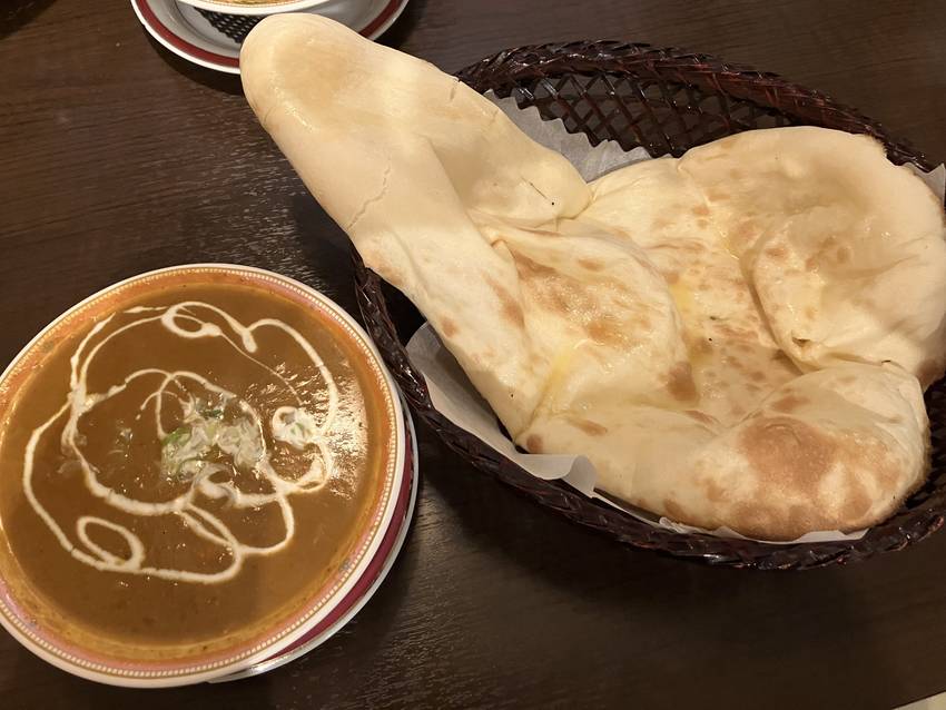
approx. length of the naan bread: 27.2 centimeters
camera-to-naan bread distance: 34.0 centimeters
